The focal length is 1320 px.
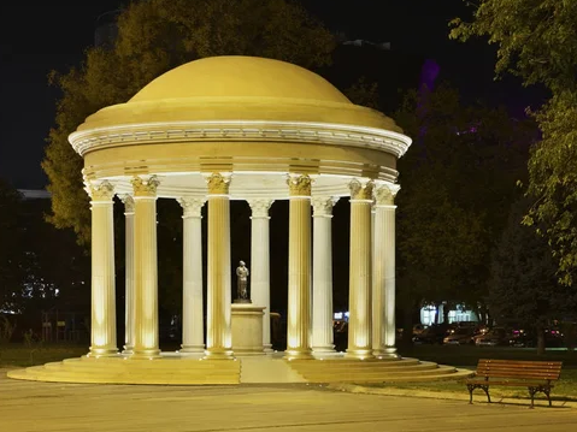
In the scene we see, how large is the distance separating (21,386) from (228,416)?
466 inches

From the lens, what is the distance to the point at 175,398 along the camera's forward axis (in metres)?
30.0

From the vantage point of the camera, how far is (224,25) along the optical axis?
5397cm

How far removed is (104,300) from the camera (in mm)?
40404

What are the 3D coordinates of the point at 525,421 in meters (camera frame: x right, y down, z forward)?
(4.27, 3.71, 23.88)

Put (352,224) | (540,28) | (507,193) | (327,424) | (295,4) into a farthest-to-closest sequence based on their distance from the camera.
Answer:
(507,193) → (295,4) → (352,224) → (540,28) → (327,424)

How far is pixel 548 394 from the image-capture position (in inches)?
1077

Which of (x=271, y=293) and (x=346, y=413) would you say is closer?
(x=346, y=413)

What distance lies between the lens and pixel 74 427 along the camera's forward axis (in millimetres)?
22943

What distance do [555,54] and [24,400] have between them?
559 inches

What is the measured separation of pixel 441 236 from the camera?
2406 inches

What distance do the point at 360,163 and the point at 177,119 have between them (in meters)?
5.71

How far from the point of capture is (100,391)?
1292 inches

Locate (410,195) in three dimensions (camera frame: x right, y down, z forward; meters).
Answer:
(5.60, -0.94, 61.04)

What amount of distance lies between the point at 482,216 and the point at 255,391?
3274cm

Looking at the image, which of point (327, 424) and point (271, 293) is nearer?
point (327, 424)

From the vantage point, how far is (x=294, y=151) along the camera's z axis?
3833 cm

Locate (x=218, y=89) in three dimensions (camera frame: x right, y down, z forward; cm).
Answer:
(-209, -378, 3949)

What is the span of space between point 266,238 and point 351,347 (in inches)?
267

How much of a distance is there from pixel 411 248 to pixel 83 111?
56.4 ft

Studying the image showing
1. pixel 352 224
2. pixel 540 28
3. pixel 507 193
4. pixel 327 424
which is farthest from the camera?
pixel 507 193

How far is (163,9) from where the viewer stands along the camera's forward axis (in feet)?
176

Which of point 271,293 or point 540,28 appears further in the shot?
point 271,293
